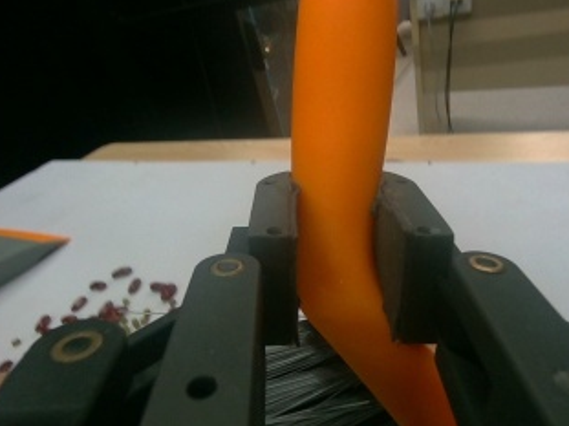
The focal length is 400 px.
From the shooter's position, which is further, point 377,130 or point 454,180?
point 454,180

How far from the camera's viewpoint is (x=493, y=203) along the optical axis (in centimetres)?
30.0

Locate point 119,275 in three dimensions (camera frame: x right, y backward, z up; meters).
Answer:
(-0.140, -0.344, -0.053)

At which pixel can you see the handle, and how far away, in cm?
(341, 101), 8.7 cm

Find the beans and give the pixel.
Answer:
(108, 311)

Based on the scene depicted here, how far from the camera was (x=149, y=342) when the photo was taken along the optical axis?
6.7 cm

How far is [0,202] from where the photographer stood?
22.28 inches

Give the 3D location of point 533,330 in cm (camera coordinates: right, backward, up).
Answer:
(3.5, -5.4, -1.6)

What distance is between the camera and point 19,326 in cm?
32.0

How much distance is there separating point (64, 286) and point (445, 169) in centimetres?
35.5

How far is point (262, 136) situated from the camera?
1680 millimetres

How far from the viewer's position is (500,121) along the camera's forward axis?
1.389 metres

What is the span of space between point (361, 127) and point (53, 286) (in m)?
0.357

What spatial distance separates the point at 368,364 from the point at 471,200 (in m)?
0.256

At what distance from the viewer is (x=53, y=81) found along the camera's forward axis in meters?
1.187

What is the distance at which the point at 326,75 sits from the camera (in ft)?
0.285

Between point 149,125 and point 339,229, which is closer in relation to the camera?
point 339,229

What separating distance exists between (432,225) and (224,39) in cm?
156.3

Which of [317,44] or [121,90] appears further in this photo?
[121,90]
